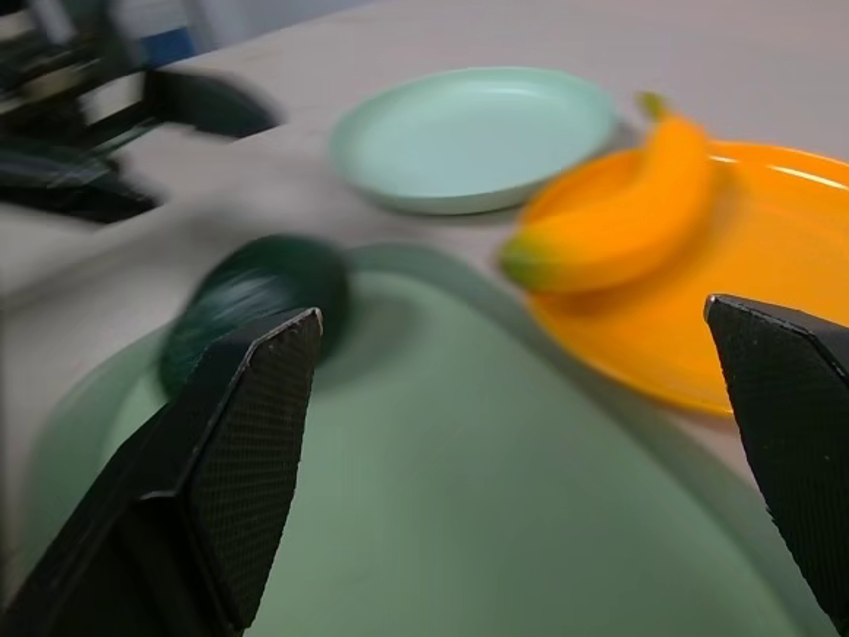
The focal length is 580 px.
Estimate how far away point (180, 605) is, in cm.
6.1
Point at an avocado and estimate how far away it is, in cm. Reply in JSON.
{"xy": [281, 272], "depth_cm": 22.5}
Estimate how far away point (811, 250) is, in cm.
26.2
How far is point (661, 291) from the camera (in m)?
0.254
